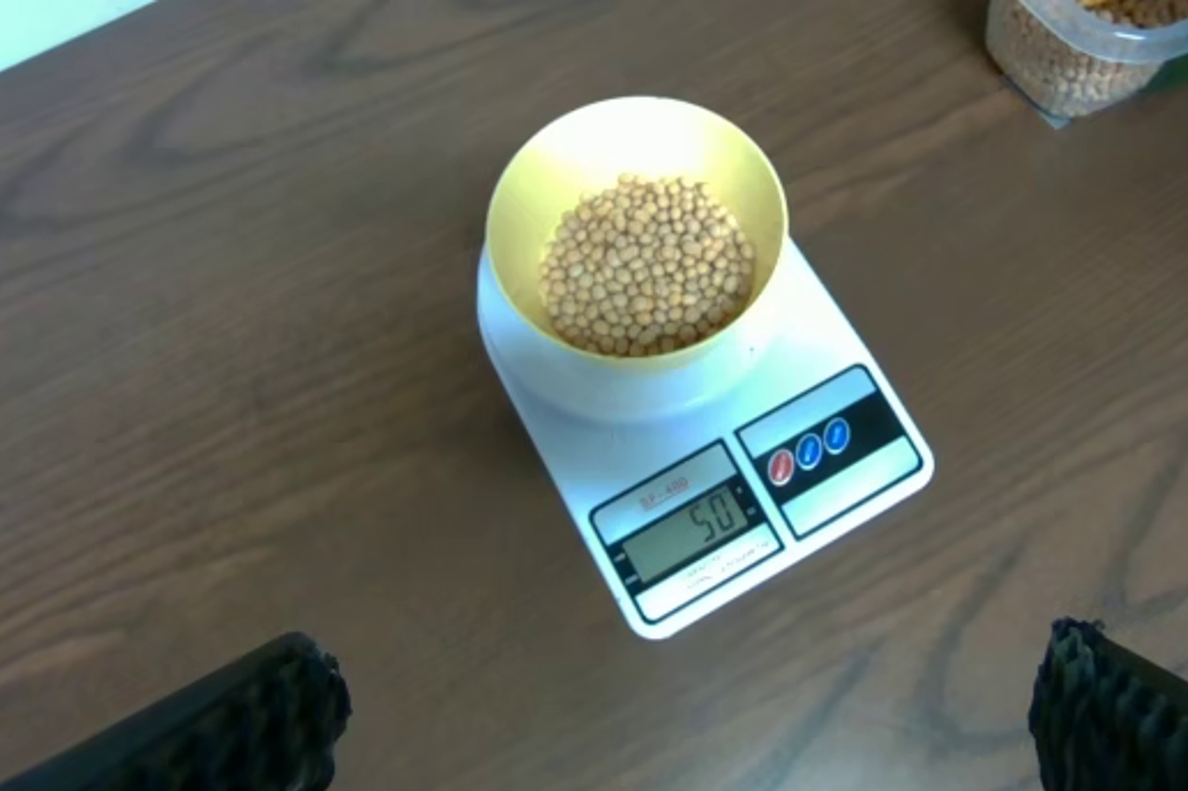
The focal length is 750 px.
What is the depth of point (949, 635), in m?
0.323
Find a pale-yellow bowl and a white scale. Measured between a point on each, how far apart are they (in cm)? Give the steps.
Pale-yellow bowl: at (651, 137), depth ≈ 32.7 cm
White scale: at (718, 483), depth ≈ 32.7 cm
Offset across the image ≈ 15.4 cm
Depth offset = 32.7 - 32.7 = 0.0 cm
Total distance = √(offset across the image² + depth offset²) = √(15.4² + 0.0²) = 15.4 cm
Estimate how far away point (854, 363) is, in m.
0.342
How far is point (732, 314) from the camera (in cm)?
31.9
